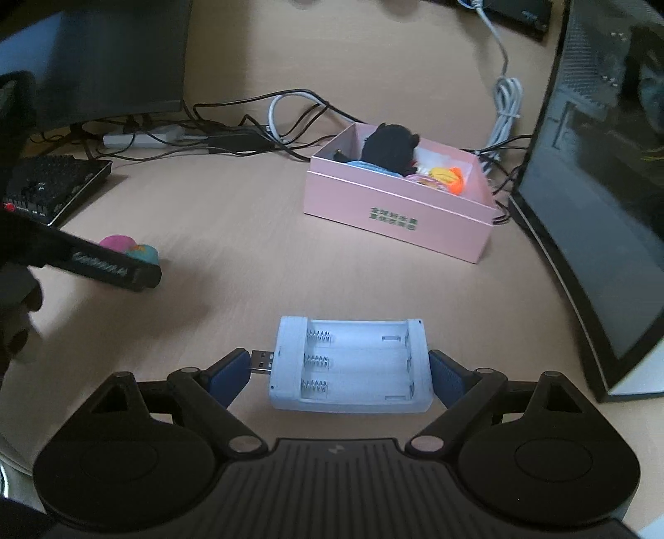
How far does the camera sit from pixel (115, 83)?
~321 mm
How far does the camera sit from pixel (523, 112)?
~391 mm
How far does the camera sit from pixel (130, 425)?
~52 mm
How far does the camera sit from pixel (193, 265)?
~255 mm
How far does the camera sit from pixel (430, 281)?
~279 mm
How far does the camera sit from pixel (221, 171)?
~400 mm
Please compute the straight-line distance between pixel (430, 281) and pixel (523, 112).
~377 mm
distance camera pixel (332, 154)
~353 mm
